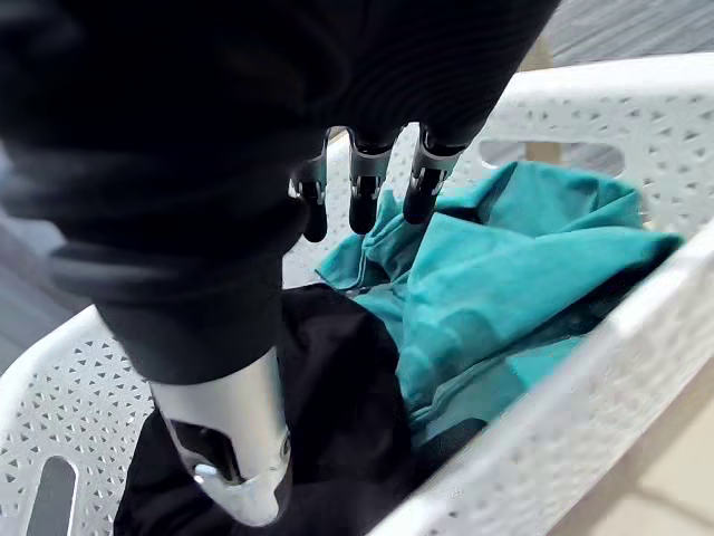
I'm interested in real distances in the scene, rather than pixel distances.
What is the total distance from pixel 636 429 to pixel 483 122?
0.170 metres

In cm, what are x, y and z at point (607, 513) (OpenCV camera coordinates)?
(12.1, 10.9, 15.5)

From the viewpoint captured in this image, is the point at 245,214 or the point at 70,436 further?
the point at 70,436

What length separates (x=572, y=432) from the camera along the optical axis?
0.418 feet

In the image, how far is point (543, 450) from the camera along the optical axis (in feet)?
0.399

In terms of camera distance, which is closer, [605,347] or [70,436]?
[605,347]

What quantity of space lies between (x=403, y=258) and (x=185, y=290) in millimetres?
227

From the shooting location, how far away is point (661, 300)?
0.387ft

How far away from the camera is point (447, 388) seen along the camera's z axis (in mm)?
179

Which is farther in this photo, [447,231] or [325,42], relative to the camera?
[447,231]

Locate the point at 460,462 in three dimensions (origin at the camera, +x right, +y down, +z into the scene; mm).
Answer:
(39, 64, 118)

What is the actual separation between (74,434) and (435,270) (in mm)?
275

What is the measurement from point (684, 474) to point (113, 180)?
23.2 centimetres

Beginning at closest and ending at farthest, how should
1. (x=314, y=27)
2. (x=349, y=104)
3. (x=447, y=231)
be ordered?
(x=314, y=27) → (x=349, y=104) → (x=447, y=231)

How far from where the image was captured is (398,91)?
6.5cm

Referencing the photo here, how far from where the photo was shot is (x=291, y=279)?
0.313 m

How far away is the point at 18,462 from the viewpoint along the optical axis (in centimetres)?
20.4

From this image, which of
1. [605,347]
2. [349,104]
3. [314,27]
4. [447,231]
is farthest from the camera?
[447,231]

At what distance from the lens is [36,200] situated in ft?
0.146

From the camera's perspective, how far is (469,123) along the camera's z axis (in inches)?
3.25

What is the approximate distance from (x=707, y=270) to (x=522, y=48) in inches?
4.74

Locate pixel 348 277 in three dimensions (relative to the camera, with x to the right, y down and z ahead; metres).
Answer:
(0.001, -0.002, 0.304)
